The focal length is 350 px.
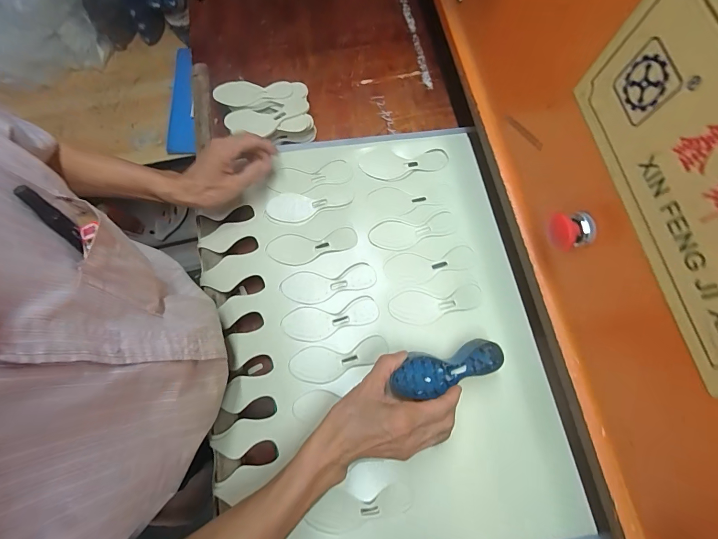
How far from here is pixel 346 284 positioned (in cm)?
49.6

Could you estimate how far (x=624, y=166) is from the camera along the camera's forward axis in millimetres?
276

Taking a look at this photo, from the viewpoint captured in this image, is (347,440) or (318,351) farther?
(318,351)

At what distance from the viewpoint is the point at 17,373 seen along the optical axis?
7.43 inches

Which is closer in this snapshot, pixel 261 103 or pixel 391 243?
pixel 391 243

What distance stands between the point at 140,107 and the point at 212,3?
33.7 centimetres

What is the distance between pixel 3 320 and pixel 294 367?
1.018 ft

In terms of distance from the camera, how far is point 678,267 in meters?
0.250

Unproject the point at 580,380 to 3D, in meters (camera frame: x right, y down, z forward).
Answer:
(0.244, 0.122, 0.382)

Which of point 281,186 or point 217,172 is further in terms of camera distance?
point 281,186

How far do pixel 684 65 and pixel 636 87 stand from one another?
0.038 m

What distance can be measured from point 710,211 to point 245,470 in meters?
0.515

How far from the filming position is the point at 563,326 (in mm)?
398

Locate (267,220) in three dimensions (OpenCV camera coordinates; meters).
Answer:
(-0.137, -0.074, 0.523)

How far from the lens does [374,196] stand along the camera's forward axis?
21.15 inches

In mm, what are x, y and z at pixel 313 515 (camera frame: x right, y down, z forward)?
(-54, 296, 417)

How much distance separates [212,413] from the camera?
371 millimetres

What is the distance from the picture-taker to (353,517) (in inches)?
16.27

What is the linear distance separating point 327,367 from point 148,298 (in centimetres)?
22.9

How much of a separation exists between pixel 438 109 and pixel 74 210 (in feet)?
1.862

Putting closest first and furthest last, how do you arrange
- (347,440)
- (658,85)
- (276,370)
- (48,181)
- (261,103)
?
(658,85), (48,181), (347,440), (276,370), (261,103)

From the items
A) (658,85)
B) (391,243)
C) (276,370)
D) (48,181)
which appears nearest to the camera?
(658,85)

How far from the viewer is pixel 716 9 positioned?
19.6 centimetres
